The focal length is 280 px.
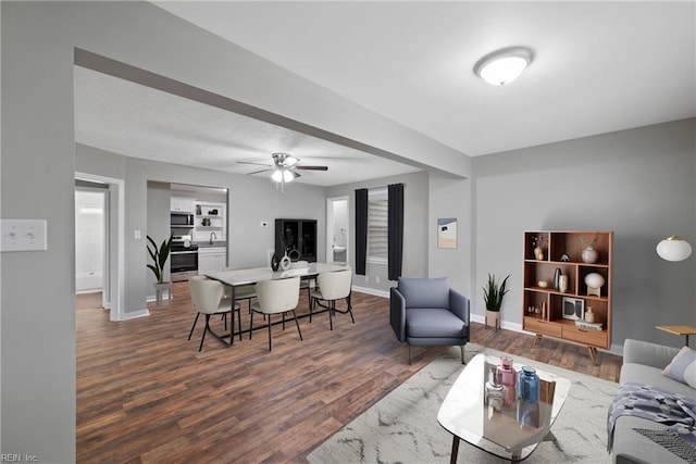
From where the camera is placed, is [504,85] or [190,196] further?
[190,196]

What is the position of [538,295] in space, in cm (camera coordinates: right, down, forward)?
(256, 84, 374)

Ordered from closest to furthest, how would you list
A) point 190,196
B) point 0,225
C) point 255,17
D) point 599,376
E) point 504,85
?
point 0,225 < point 255,17 < point 504,85 < point 599,376 < point 190,196

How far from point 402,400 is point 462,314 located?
3.87 ft

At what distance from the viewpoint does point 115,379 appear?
2590mm

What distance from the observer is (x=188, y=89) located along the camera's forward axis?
1581 millimetres

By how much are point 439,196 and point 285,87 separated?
336 centimetres

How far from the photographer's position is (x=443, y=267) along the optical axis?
15.2 feet

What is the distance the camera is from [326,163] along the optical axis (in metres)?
4.71

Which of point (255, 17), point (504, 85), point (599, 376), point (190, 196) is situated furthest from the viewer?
point (190, 196)

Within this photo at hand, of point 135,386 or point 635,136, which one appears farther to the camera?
point 635,136

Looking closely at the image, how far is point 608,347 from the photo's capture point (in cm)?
288

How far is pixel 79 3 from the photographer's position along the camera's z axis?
1.21 meters

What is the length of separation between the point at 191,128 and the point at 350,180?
3.69 metres

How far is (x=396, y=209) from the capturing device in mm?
5590

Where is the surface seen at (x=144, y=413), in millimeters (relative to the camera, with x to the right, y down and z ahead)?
(-1547, 1378, 2117)

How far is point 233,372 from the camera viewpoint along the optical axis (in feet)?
8.98

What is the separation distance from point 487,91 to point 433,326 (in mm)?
2242

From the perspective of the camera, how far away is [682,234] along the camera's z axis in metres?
2.86

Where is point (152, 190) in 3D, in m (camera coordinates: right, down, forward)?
(-3.83, -0.81, 5.47)

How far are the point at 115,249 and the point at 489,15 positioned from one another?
211 inches

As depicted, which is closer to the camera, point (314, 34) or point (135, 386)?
point (314, 34)

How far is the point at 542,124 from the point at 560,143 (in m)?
0.83
